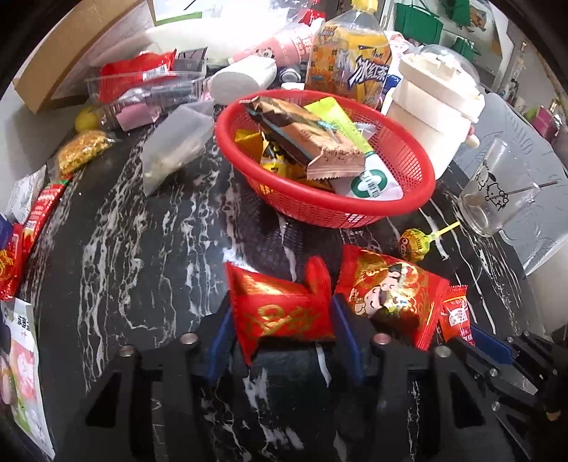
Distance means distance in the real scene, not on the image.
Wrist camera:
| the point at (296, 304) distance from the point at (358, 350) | 3.9 centimetres |
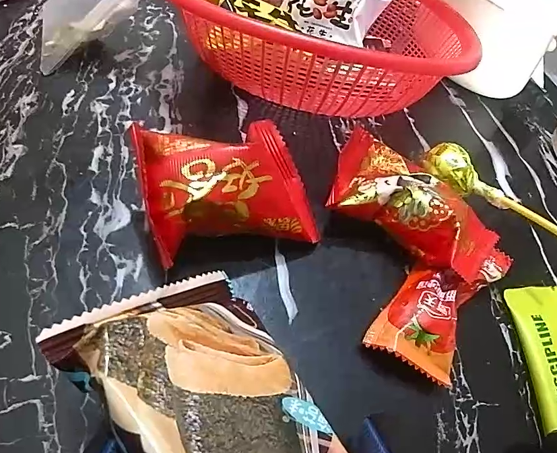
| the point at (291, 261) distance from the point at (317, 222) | 2.4 centimetres |
